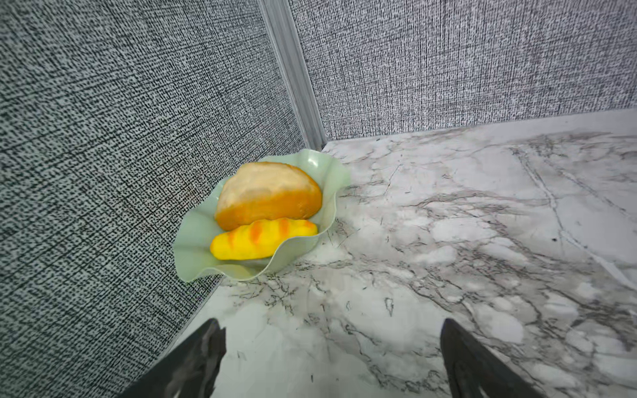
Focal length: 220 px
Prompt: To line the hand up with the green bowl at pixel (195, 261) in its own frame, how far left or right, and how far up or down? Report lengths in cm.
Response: Left by 14.0 centimetres / down by 7.3 centimetres

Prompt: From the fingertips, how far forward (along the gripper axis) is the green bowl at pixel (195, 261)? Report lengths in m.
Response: 0.124 metres

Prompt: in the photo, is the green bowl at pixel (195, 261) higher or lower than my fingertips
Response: Higher

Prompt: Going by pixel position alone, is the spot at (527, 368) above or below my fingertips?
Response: Below

